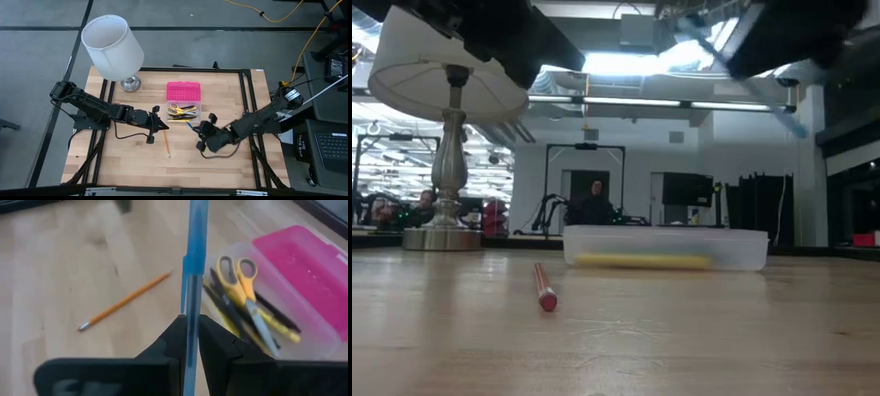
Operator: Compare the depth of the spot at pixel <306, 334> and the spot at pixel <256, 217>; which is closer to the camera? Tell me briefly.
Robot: the spot at pixel <306, 334>
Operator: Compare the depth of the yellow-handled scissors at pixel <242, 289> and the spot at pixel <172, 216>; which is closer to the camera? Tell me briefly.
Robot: the yellow-handled scissors at pixel <242, 289>
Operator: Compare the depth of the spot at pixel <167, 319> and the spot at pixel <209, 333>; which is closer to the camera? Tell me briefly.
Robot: the spot at pixel <209, 333>
